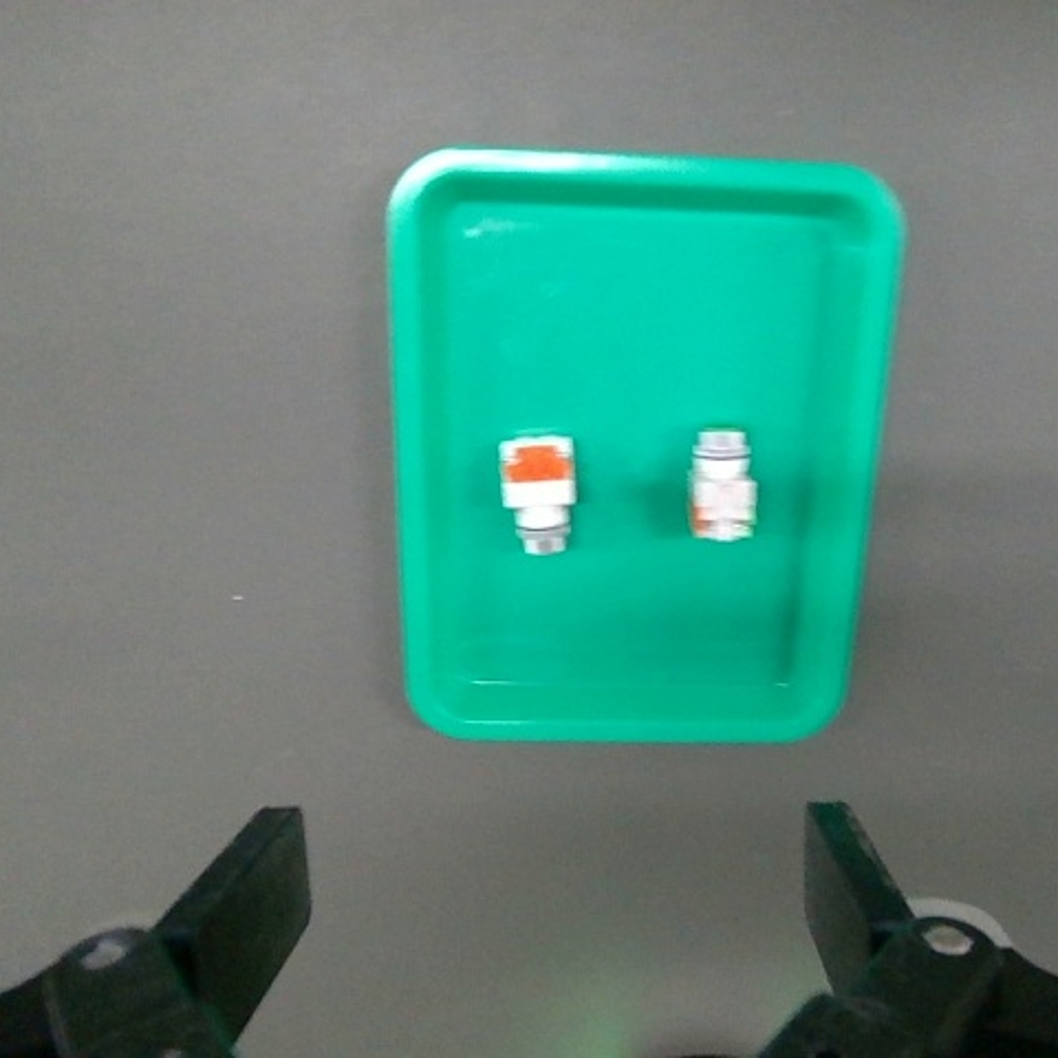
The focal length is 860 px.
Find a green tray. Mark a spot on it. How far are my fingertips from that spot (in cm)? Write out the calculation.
Where the fingertips would meet: pixel (559, 861), depth ~ 16.4 cm
Green tray: pixel (622, 303), depth ~ 47.2 cm
Ahead = object depth - fingertip depth = 47.2 - 16.4 = 30.8 cm
Right of the fingertips ~ 1.6 cm
Down from the fingertips ~ -19.2 cm
Distance = sqrt(ahead**2 + right**2 + down**2) = sqrt(30.8**2 + 1.6**2 + (-19.2)**2) = 36.3 cm
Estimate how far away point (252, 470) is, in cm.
49.1
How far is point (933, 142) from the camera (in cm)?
45.5
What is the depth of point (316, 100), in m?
0.43
